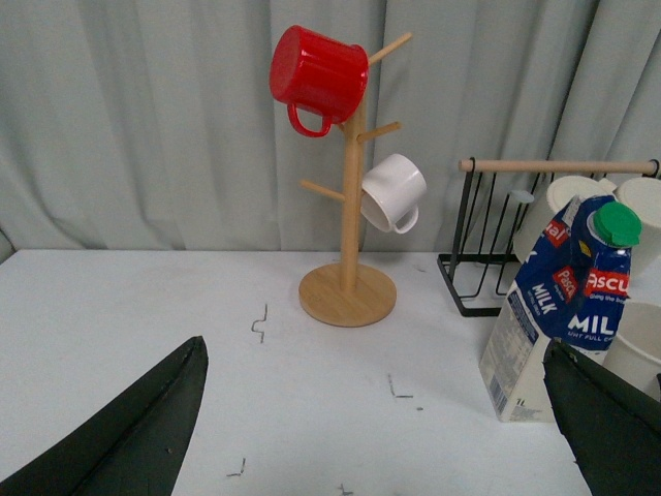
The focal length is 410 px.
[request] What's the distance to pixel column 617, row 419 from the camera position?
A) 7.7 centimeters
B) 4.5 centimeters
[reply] A) 7.7 centimeters
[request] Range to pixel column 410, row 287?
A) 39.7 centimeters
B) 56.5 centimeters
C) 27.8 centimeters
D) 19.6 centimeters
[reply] B) 56.5 centimeters
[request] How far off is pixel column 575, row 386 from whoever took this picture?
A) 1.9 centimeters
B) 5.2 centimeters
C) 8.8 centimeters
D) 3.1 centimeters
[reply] C) 8.8 centimeters
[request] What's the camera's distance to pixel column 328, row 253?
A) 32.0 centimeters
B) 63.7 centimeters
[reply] B) 63.7 centimeters
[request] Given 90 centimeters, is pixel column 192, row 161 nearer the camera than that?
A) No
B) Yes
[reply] B) Yes
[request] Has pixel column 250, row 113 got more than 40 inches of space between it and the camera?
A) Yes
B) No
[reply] B) No
